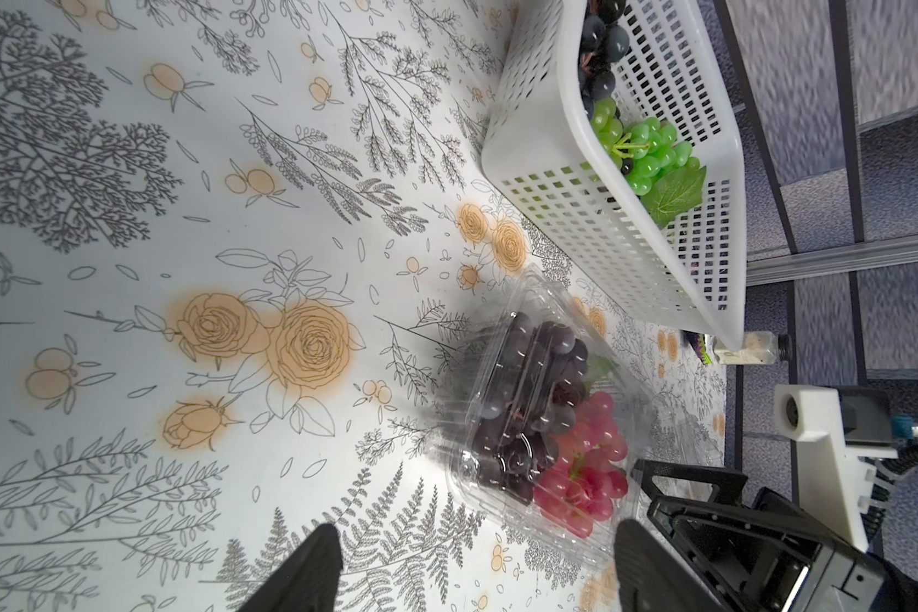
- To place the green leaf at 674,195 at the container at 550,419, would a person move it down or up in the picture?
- down
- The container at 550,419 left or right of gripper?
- right
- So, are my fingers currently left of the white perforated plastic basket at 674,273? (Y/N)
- Y
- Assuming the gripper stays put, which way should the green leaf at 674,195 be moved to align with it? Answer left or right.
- left
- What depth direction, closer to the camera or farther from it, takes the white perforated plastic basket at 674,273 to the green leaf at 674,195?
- farther
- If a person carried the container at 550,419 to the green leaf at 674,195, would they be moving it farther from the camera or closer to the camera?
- farther
